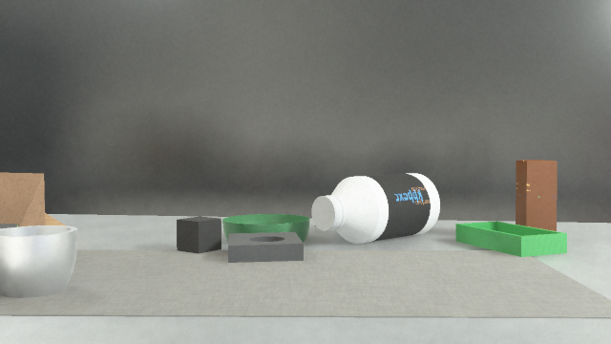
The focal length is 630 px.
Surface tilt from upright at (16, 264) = 8 deg
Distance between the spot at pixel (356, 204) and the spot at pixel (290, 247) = 8.8 cm
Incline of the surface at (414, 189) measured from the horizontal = 56 deg
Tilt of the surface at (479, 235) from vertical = 0 deg
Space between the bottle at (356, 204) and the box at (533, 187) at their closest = 7.0 cm
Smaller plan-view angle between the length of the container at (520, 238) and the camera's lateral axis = 69 deg
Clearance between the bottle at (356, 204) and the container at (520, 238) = 2.9 cm
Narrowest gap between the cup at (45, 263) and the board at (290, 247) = 11.5 cm
